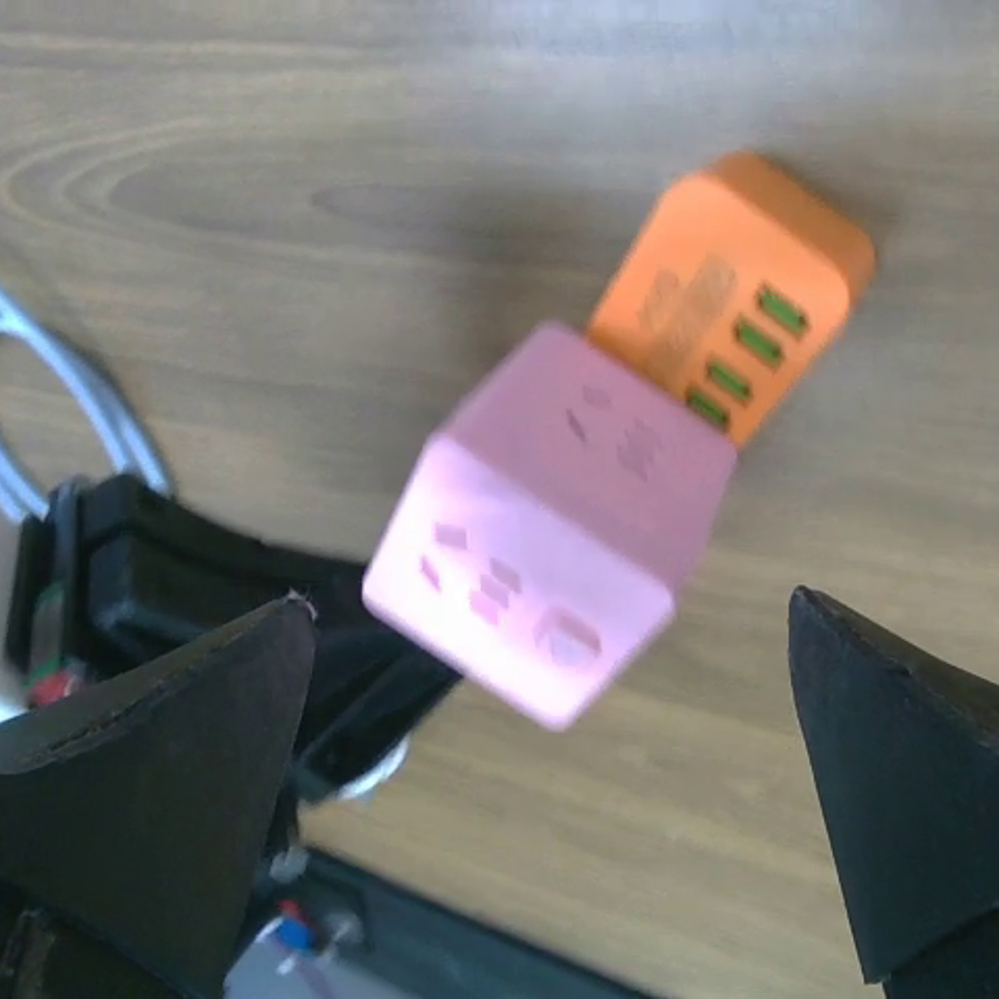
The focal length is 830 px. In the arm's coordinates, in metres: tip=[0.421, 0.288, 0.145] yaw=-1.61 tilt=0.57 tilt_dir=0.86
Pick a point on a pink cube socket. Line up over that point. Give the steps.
Pink cube socket: pixel (546, 535)
Spot straight below the gripper: (590, 561)
Error right in the picture ≈ -0.009 m
Error up in the picture ≈ 0.004 m
Picture right, in the arm's axes = (cos(yaw), sin(yaw)) = (cos(-1.61), sin(-1.61)) = (-0.039, -0.999)
Picture up, in the arm's axes = (-sin(yaw), cos(yaw)) = (0.999, -0.039)
Move = error right · picture right + error up · picture up = -0.009 · (-0.039, -0.999) + 0.004 · (0.999, -0.039) = (0.004, 0.009) m
New position = tip + move = (0.421, 0.288) + (0.004, 0.009) = (0.425, 0.297) m
Length of the move = √(0.004² + 0.009²) = 0.010 m
Lined up to begin with (within 0.02 m)? 0.010 < 0.02, so yes
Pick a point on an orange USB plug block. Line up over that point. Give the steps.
Orange USB plug block: pixel (741, 279)
Spot straight below the gripper: (590, 561)
Error right in the picture ≈ 0.011 m
Error up in the picture ≈ 0.044 m
Picture right, in the arm's axes = (cos(yaw), sin(yaw)) = (cos(-1.61), sin(-1.61)) = (-0.039, -0.999)
Picture up, in the arm's axes = (-sin(yaw), cos(yaw)) = (0.999, -0.039)
Move = error right · picture right + error up · picture up = 0.011 · (-0.039, -0.999) + 0.044 · (0.999, -0.039) = (0.044, -0.013) m
New position = tip + move = (0.421, 0.288) + (0.044, -0.013) = (0.465, 0.275) m
Length of the move = √(0.044² + (-0.013)²) = 0.046 m
Lined up to begin with (within 0.02 m)? 0.046 ≥ 0.02, so no
